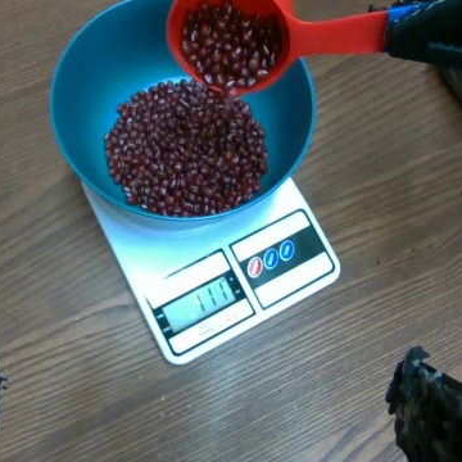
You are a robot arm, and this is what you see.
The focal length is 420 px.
State whether the white scale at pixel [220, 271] appears left or right of the gripper. -> Right.
To line the hand up with the blue bowl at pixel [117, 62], how far left or right, and how far up or down? -> 0.062 metres left and 0.049 metres up.
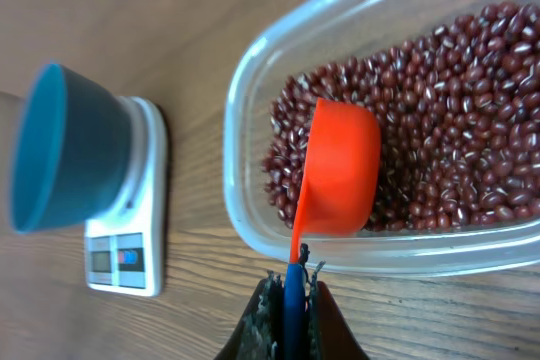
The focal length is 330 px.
State whether the blue bowl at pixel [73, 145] appears left or right of the gripper. -> Left.
To line the hand up with the orange scoop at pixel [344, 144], how far left or right, and how far up or down? -> 0.016 metres right and 0.030 metres up.
